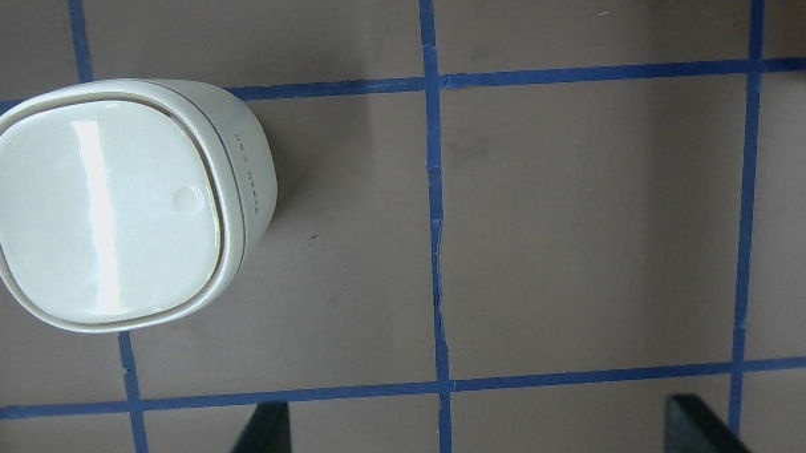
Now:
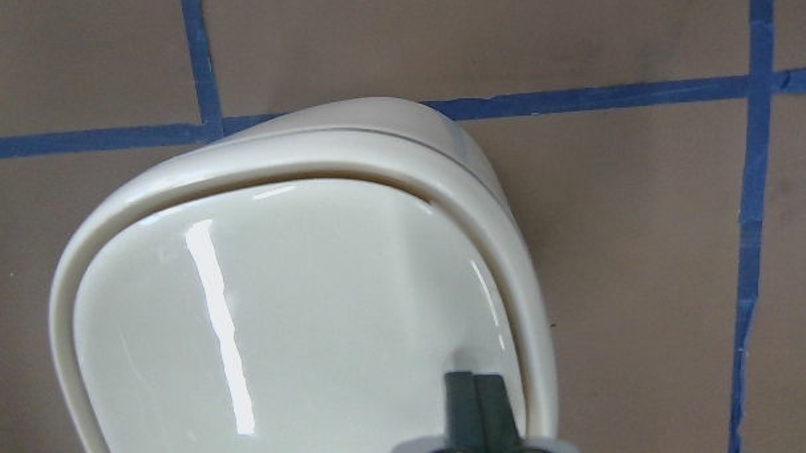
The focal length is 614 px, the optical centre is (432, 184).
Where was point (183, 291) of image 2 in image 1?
[42, 152]
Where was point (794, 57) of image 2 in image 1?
[450, 67]
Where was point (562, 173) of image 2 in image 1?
[314, 135]
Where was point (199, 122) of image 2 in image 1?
hidden
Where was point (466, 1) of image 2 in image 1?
[250, 26]
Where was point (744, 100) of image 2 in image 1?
[423, 92]
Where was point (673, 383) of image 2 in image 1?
[395, 276]
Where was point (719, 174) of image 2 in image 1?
[411, 138]
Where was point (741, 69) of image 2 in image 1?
[420, 73]
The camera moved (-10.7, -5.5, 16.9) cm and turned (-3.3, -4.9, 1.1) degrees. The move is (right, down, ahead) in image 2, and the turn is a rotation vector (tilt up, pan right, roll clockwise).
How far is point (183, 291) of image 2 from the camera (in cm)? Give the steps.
Same point in image 1: (42, 152)
Lens distortion: small
Without the rotation = (42, 152) rotated by (3.3, 4.9, -1.1) degrees = (110, 125)
Disparity in y = 125 − 291 = -166 px
Pixels from centre = 125 − 184 = -59 px
Depth = (focal length × move down − pixels from centre × move ahead) ÷ disparity = (614 × (-5.5) − (-59) × 16.9) ÷ (-166) = (-3377 − (-997.1)) ÷ (-166) = -2379.9 ÷ (-166) = 14.3 cm
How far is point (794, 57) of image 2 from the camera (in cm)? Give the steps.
Same point in image 1: (450, 67)
Lens distortion: small
Without the rotation = (450, 67) rotated by (3.3, 4.9, -1.1) degrees = (501, 28)
Disparity in x = 501 − 794 = -293 px
Pixels from centre = 501 − 432 = 69 px
Depth = (focal length × move right − pixels from centre × move ahead) ÷ disparity = (614 × (-10.7) − 69 × 16.9) ÷ (-293) = (-6569.8 − 1166.1) ÷ (-293) = -7735.9 ÷ (-293) = 26.4 cm
